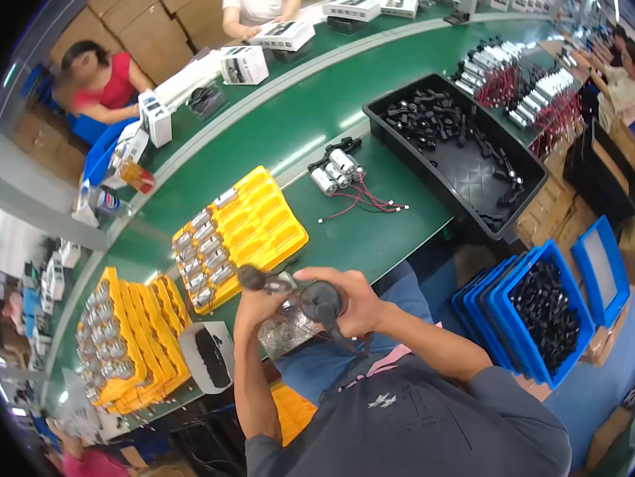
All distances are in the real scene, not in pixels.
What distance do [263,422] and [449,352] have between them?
0.33 m

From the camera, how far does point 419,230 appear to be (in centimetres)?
48.5

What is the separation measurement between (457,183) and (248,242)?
53.70 inches

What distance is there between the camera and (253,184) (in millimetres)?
575

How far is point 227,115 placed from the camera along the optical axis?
2.316 feet

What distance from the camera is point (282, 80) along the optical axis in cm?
70.2

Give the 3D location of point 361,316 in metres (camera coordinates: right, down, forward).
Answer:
(0.050, 0.091, 0.270)

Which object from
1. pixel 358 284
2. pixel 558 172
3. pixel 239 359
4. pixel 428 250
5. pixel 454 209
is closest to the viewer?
pixel 358 284

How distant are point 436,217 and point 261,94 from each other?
66.3 cm

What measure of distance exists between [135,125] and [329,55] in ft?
2.52

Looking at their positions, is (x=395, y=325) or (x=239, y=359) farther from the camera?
(x=239, y=359)

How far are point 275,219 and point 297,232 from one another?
0.07 metres

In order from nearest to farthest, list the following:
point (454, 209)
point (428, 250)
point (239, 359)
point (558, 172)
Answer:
point (239, 359) → point (454, 209) → point (558, 172) → point (428, 250)

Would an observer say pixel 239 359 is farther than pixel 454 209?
No

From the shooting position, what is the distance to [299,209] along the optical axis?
21.54 inches

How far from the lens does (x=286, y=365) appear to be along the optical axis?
0.62m

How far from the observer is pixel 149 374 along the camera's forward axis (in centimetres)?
32.9

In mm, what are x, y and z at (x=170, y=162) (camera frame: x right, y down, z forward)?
(-508, -254, 694)

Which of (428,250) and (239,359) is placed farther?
(428,250)

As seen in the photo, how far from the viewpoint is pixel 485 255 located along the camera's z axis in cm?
98.0

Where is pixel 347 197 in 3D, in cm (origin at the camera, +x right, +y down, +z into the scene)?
(6.5, -9.0, 52.8)

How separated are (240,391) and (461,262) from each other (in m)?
1.19

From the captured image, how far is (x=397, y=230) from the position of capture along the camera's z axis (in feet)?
1.63
